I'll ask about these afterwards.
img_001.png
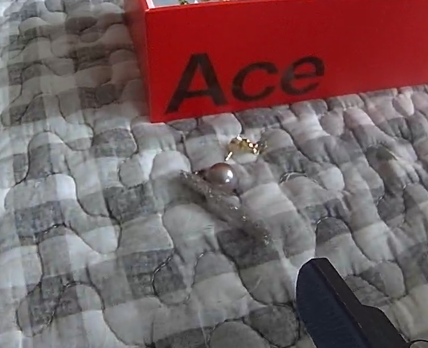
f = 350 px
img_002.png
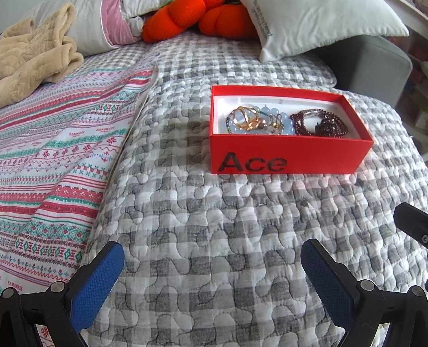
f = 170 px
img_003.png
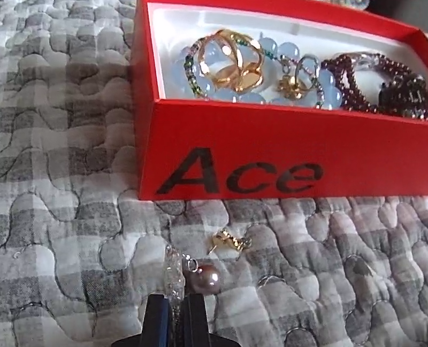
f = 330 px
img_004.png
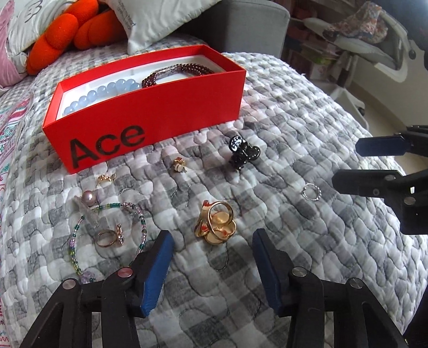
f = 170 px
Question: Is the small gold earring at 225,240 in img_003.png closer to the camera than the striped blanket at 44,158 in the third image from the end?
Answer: Yes.

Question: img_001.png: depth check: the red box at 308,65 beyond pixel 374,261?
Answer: Yes.

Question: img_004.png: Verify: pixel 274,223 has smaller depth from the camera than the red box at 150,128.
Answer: Yes.

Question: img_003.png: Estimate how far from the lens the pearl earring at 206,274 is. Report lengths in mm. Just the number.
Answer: 146

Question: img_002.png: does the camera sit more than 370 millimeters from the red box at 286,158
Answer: No.

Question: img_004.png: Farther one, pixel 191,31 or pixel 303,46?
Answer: pixel 303,46

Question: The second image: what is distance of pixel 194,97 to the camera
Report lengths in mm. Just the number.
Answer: 323

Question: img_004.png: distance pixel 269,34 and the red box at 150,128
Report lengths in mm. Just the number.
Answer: 436

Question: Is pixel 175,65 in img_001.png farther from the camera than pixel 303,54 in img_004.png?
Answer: No.

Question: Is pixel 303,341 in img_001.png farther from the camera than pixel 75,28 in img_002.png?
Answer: No.

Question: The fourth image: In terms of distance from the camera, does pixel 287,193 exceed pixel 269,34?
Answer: No.

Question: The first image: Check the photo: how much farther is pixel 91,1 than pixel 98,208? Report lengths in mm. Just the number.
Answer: 86

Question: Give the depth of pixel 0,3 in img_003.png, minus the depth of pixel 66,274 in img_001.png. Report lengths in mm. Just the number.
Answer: 109

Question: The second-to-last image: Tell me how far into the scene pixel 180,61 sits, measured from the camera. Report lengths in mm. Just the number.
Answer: 163

